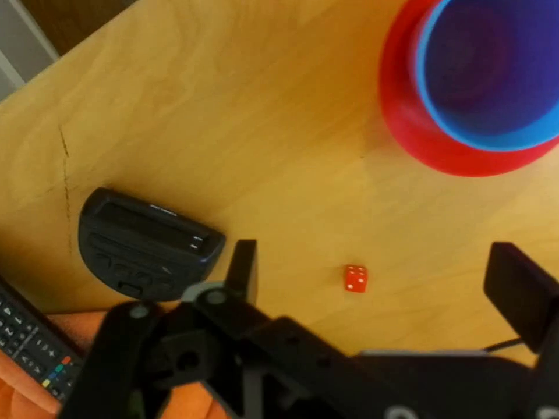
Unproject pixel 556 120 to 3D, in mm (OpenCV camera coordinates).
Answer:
(119, -38, 181)

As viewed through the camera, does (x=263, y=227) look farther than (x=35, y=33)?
No

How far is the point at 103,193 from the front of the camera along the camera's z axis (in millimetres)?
310

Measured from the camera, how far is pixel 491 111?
0.740 ft

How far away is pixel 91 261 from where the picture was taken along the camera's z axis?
30.7 cm

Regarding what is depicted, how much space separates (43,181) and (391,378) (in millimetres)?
321

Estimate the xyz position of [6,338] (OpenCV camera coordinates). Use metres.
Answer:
(-0.213, 0.101, 0.340)

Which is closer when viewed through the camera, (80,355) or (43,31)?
(80,355)

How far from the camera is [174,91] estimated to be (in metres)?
0.293

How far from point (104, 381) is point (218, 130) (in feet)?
0.768

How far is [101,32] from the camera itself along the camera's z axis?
0.928 ft

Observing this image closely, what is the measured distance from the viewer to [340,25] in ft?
0.881

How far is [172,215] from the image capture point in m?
0.317

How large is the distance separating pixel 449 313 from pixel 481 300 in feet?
0.090

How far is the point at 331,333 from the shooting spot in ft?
1.181

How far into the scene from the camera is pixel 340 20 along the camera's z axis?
10.52 inches

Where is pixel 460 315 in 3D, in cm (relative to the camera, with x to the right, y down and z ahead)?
(14.7, 8.6, 34.3)

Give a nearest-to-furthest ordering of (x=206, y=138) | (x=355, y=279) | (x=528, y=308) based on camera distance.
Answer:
(x=528, y=308) → (x=206, y=138) → (x=355, y=279)

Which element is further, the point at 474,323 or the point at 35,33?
the point at 35,33

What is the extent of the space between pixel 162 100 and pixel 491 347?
324 millimetres

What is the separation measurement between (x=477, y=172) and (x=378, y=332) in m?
0.168

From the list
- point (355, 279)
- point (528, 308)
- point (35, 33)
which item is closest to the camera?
point (528, 308)

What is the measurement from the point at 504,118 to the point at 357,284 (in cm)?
16.5
